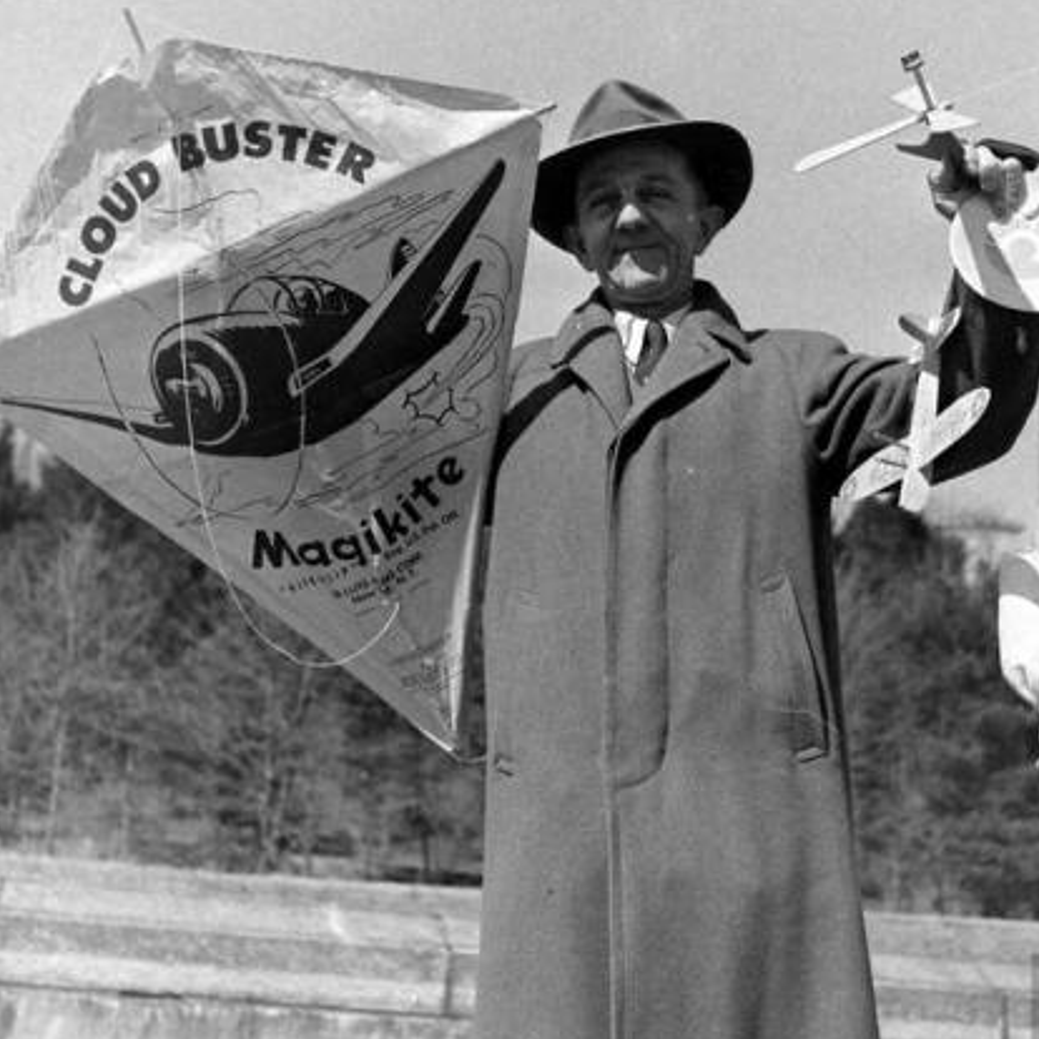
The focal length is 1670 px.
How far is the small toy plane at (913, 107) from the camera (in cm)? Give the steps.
Edge pixels: (921, 52), (800, 173)
Real size ≈ 25.9 cm
Size in pixels = √((921 - 800)² + (173 - 52)²) = 171 px
Distance from the camera = focal length × real size / size in pixels = 1670 × 25.9 / 171 = 252.9 cm
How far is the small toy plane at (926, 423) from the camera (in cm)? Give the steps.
Edge pixels: (913, 317), (838, 525)
Real size ≈ 34.9 cm
Size in pixels = √((913 - 838)² + (525 - 317)²) = 221 px
Distance from the camera = focal length × real size / size in pixels = 1670 × 34.9 / 221 = 263.7 cm
